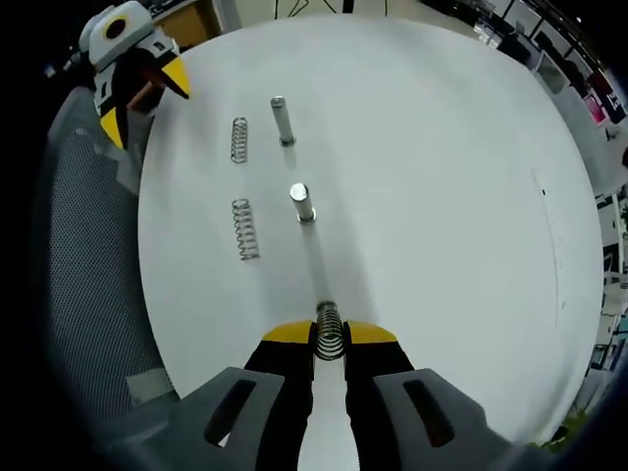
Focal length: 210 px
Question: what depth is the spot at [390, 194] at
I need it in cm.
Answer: 18.1 centimetres

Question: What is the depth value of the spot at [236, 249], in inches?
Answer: 6.8 inches

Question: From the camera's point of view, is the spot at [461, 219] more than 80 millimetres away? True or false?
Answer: true

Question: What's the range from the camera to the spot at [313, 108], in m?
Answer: 0.201 metres

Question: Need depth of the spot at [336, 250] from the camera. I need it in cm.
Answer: 17.2 centimetres

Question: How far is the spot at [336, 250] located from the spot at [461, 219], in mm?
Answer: 134 millimetres

